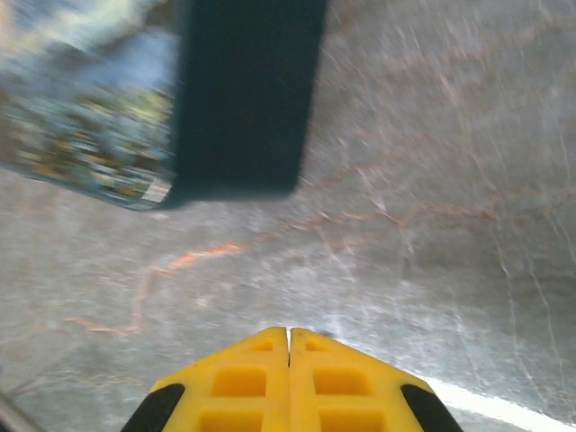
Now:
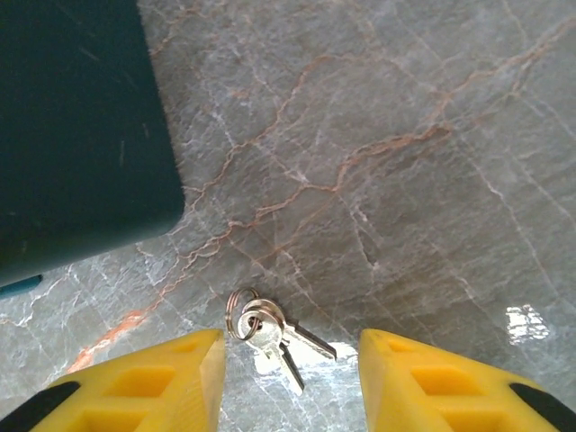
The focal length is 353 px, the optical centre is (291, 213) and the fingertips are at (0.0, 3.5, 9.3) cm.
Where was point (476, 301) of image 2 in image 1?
[461, 335]
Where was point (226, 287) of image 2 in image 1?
[301, 253]
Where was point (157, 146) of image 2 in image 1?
[293, 142]
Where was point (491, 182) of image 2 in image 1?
[505, 263]
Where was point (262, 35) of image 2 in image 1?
[395, 105]
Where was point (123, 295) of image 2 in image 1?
[231, 229]
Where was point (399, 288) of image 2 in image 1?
[414, 304]
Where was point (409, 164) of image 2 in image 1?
[456, 228]
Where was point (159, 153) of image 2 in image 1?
[291, 147]
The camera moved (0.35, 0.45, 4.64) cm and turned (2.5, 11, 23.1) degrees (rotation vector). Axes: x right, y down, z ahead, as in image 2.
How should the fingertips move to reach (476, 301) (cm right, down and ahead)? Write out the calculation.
In image 1: (461, 335)
Lens distortion: small
With the camera's turn undone = (461, 335) rotated by (-2.5, -11, -23.1) degrees = (420, 283)
Parallax in x = 420 - 476 = -56 px
Pixels from centre = 420 - 291 = 129 px
Depth = (focal length · move right - pixels from centre · move ahead) / parallax = (353 · 0.35 - 129 · 4.64) / (-56) = (123.55 - 598.56) / (-56) = -475.01 / (-56) = 8.5 cm
Right of the camera = (x - centre x) · depth / focal length = (476 - 291) · 8.5 / 353 = 4.5 cm
Down from the camera = (y - centre y) · depth / focal length = (301 - 213) · 8.5 / 353 = 2.1 cm
From the fingertips = (right, down, depth) - fingertips = (4.5, 2.1, 8.5) - (0.0, 3.5, 9.3) = (4.5, -1.4, -0.8) cm
Would closing now pinch that exact spot? maybe
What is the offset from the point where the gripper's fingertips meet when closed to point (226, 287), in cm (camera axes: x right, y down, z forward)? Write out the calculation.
In image 1: (301, 253)
Lens distortion: small
With the camera's turn undone = (301, 253) rotated by (-2.5, -11, -23.1) degrees = (253, 275)
Parallax in x = 253 - 226 = 27 px
Pixels from centre = 253 - 291 = -38 px
Depth = (focal length · move right - pixels from centre · move ahead) / parallax = (353 · 0.35 - (-38) · 4.64) / 27 = (123.55 - (-176.32)) / 27 = 299.87 / 27 = 11.1 cm
Right of the camera = (x - centre x) · depth / focal length = (226 - 291) · 11.1 / 353 = -2.0 cm
Down from the camera = (y - centre y) · depth / focal length = (287 - 213) · 11.1 / 353 = 2.3 cm
From the fingertips = (right, down, depth) - fingertips = (-2.0, 2.3, 11.1) - (0.0, 3.5, 9.3) = (-2.0, -1.2, 1.8) cm
Would closing now pinch that exact spot? no
